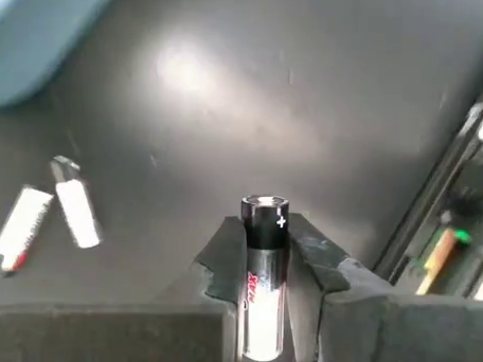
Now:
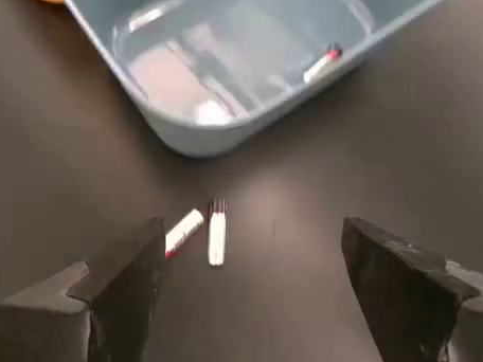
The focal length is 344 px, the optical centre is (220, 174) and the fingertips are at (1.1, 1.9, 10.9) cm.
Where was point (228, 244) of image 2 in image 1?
[99, 211]
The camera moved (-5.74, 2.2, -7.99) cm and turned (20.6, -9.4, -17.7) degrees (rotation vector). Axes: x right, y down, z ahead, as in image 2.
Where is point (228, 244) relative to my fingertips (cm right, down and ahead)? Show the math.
In image 1: (99, 211)
Lens distortion: small
Without the rotation = (99, 211) rotated by (-20.6, 9.4, 17.7) degrees = (126, 307)
Disparity in x = 126 - 228 = -102 px
Pixels from centre = 126 - 220 = -94 px
Depth = (focal length * move right - pixels from centre * move ahead) / disparity = (344 * (-5.74) - (-94) * (-7.99)) / (-102) = (-1974.56 - 751.06) / (-102) = -2725.62 / (-102) = 26.7 cm
Right of the camera = (x - centre x) * depth / focal length = (228 - 220) * 26.7 / 344 = 0.6 cm
Down from the camera = (y - centre y) * depth / focal length = (244 - 174) * 26.7 / 344 = 5.4 cm
From the fingertips = (right, down, depth) - fingertips = (0.6, 5.4, 26.7) - (1.1, 1.9, 10.9) = (-0.5, 3.5, 15.8) cm
Would the fingertips close on that exact spot? no
